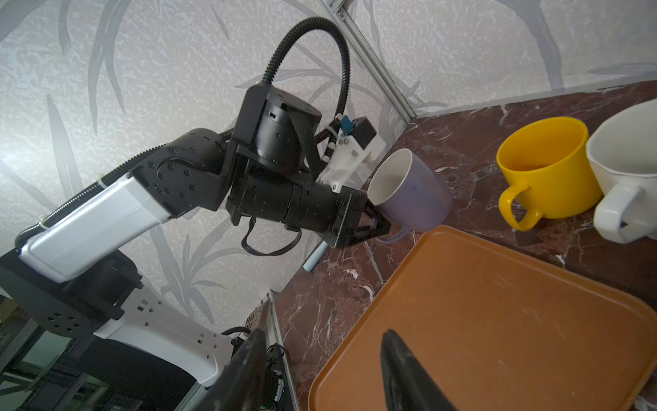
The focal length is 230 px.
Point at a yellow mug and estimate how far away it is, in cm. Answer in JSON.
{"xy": [541, 154], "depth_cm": 31.2}
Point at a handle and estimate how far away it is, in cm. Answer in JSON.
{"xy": [535, 214], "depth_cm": 30.0}
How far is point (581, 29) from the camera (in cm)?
36.0
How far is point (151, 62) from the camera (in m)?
0.556
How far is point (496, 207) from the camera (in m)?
0.373
